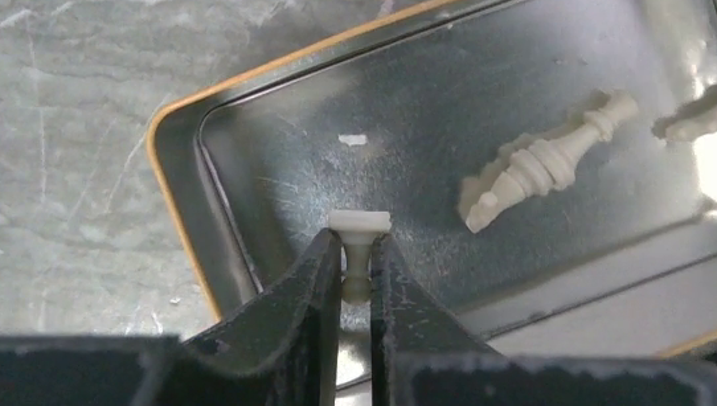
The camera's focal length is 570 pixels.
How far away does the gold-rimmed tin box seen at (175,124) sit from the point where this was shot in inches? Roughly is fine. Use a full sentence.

Relative to the camera, the gold-rimmed tin box seen at (175,124) sits at a depth of 7 inches.

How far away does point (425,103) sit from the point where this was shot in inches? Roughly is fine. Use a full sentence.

Relative to the camera, point (425,103) sits at a depth of 8 inches.

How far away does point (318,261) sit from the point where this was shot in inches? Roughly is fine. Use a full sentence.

Relative to the camera, point (318,261) sits at a depth of 5 inches.

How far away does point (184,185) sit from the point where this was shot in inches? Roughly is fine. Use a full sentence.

Relative to the camera, point (184,185) sits at a depth of 7 inches.

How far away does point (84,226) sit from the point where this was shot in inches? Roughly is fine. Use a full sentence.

Relative to the camera, point (84,226) sits at a depth of 8 inches.

